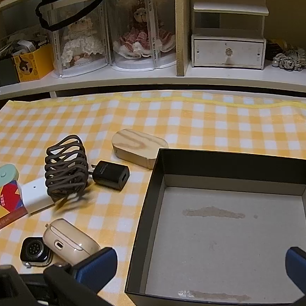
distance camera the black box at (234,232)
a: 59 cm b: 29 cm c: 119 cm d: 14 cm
b
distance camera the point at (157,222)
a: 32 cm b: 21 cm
a
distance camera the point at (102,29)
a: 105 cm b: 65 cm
b
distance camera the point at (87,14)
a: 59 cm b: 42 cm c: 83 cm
a
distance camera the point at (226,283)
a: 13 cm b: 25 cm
b
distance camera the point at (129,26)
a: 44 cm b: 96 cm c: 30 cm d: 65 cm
d
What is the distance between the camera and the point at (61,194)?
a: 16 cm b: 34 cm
b
